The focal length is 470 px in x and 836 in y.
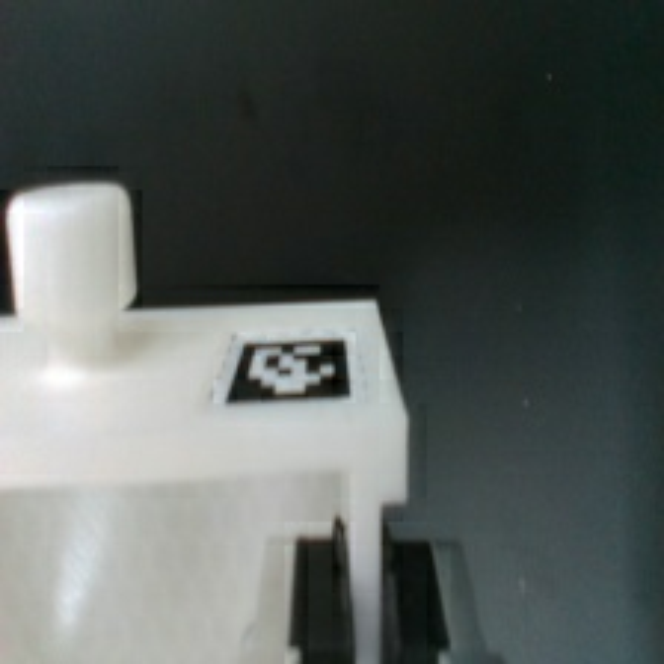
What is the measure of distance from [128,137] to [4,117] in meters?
0.048

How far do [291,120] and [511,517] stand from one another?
0.419ft

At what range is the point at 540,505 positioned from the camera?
0.639ft

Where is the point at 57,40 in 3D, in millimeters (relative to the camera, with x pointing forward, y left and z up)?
(178, 106, 61)

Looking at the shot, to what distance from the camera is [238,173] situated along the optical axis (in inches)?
7.21

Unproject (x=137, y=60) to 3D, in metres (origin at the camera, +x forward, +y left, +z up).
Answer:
(0.179, 0.076, 0.057)

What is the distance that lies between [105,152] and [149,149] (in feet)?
0.057

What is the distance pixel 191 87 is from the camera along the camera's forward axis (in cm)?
18.0

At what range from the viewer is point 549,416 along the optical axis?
0.628 feet

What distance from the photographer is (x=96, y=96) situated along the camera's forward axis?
0.181m

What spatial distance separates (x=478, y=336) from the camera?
0.189 m

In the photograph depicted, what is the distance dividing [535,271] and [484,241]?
0.021 m

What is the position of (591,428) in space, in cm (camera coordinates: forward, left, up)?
(19.2, -10.4, -2.3)

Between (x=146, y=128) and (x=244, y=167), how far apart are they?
0.038 meters

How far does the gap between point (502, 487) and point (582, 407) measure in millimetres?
37

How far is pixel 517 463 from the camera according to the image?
0.634 feet

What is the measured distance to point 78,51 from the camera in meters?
0.179

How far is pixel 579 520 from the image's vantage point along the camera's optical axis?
0.641 feet
